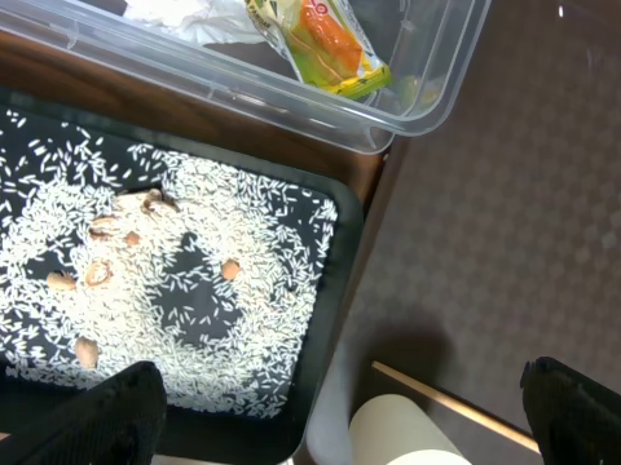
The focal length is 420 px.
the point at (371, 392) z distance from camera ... 308 mm
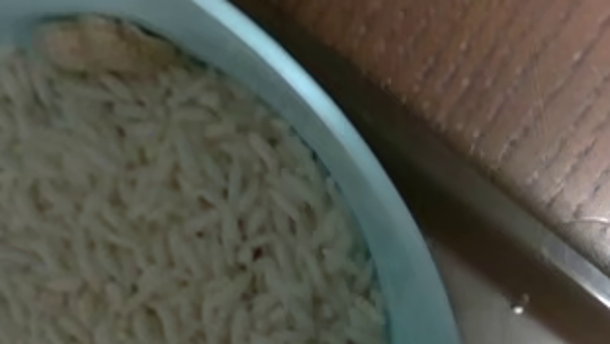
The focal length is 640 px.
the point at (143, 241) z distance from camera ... 103 mm
